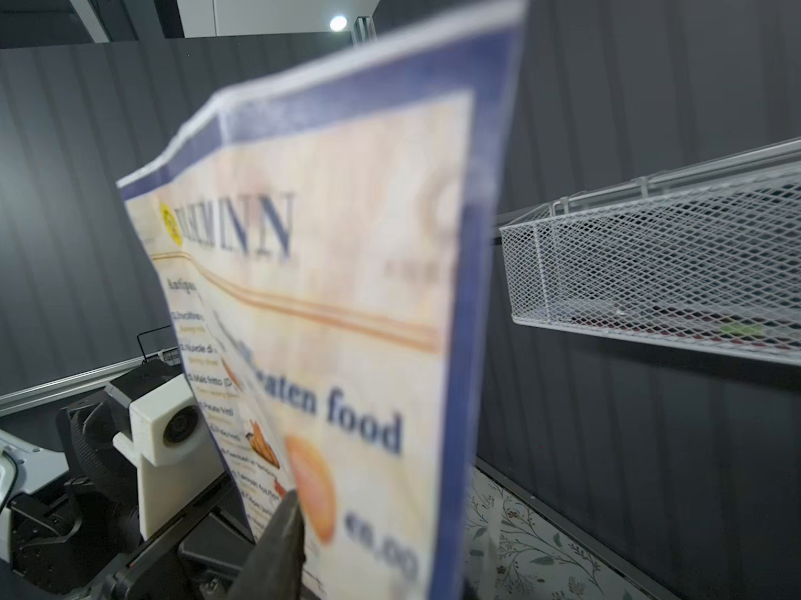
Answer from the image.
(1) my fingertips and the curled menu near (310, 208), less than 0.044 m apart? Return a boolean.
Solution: false
